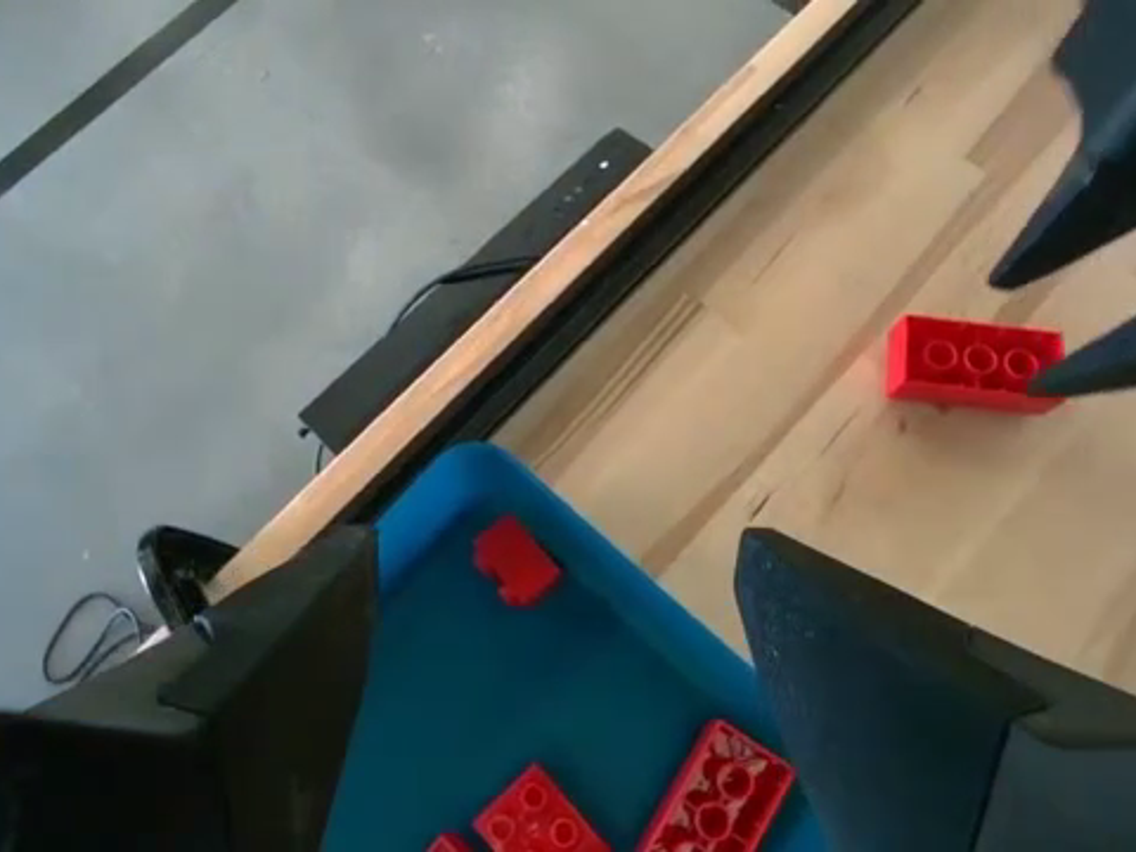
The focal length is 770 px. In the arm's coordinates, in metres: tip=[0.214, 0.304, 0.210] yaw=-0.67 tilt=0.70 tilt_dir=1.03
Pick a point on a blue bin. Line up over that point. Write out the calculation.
Blue bin: pixel (578, 685)
Where the gripper would land: (590, 657)
Error right in the image ~ -0.005 m
Error up in the image ~ -0.012 m
Image right, in the arm's axes = (cos(yaw), sin(yaw)) = (cos(-0.67), sin(-0.67)) = (0.784, -0.621)
Image up, in the arm's axes = (-sin(yaw), cos(yaw)) = (0.621, 0.784)
Move = error right * image right + error up * image up = -0.005 * (0.784, -0.621) + (-0.012) * (0.621, 0.784) = (-0.011, -0.006) m
Goal = tip + move = (0.214, 0.304) + (-0.011, -0.006) = (0.203, 0.298) m
Distance to move = sqrt((-0.011)**2 + (-0.006)**2) = 0.013 m
Already lined up (within 0.02 m)? 0.013 < 0.02, so yes
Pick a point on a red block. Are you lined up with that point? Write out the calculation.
Red block: pixel (962, 363)
Where the gripper would land: (590, 657)
Error right in the image ~ 0.162 m
Error up in the image ~ 0.116 m
Image right, in the arm's axes = (cos(yaw), sin(yaw)) = (cos(-0.67), sin(-0.67)) = (0.784, -0.621)
Image up, in the arm's axes = (-sin(yaw), cos(yaw)) = (0.621, 0.784)
Move = error right * image right + error up * image up = 0.162 * (0.784, -0.621) + 0.116 * (0.621, 0.784) = (0.199, -0.010) m
Goal = tip + move = (0.214, 0.304) + (0.199, -0.010) = (0.413, 0.294) m
Distance to move = sqrt(0.199**2 + (-0.010)**2) = 0.199 m
Lined up (within 0.02 m)? 0.199 >= 0.02, so no
